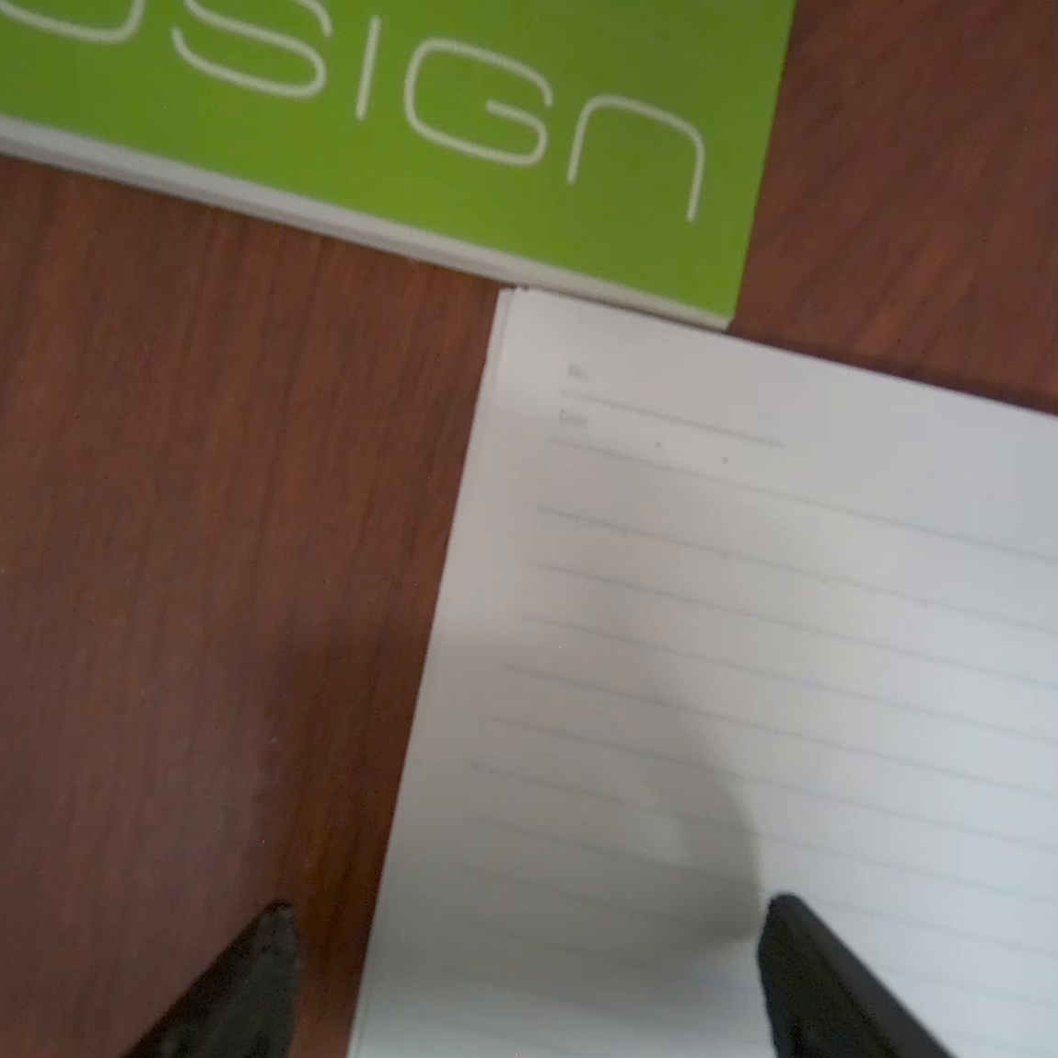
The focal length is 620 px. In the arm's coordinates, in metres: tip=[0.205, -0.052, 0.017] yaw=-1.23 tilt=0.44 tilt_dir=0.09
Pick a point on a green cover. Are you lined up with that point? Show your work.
Green cover: pixel (248, 89)
Going straight down, the gripper lands at: (535, 877)
Error right in the image ≈ -0.040 m
Error up in the image ≈ 0.112 m
Image right, in the arm's axes = (cos(yaw), sin(yaw)) = (cos(-1.23), sin(-1.23)) = (0.334, -0.942)
Image up, in the arm's axes = (-sin(yaw), cos(yaw)) = (0.942, 0.334)
Move = error right × image right + error up × image up = -0.040 × (0.334, -0.942) + 0.112 × (0.942, 0.334) = (0.092, 0.075) m
Target = tip + move = (0.205, -0.052) + (0.092, 0.075) = (0.297, 0.023) m
Length of the move = √(0.092² + 0.075²) = 0.119 m
Lined up (within 0.02 m)? 0.119 ≥ 0.02, so no
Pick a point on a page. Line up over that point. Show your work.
Page: pixel (855, 634)
Going straight down, the gripper lands at: (535, 877)
Error right in the image ≈ 0.055 m
Error up in the image ≈ 0.038 m
Image right, in the arm's axes = (cos(yaw), sin(yaw)) = (cos(-1.23), sin(-1.23)) = (0.334, -0.942)
Image up, in the arm's axes = (-sin(yaw), cos(yaw)) = (0.942, 0.334)
Move = error right × image right + error up × image up = 0.055 × (0.334, -0.942) + 0.038 × (0.942, 0.334) = (0.054, -0.039) m
Target = tip + move = (0.205, -0.052) + (0.054, -0.039) = (0.259, -0.091) m
Length of the move = √(0.054² + (-0.039)²) = 0.067 m
Lined up before the move (within 0.02 m)? 0.067 ≥ 0.02, so no
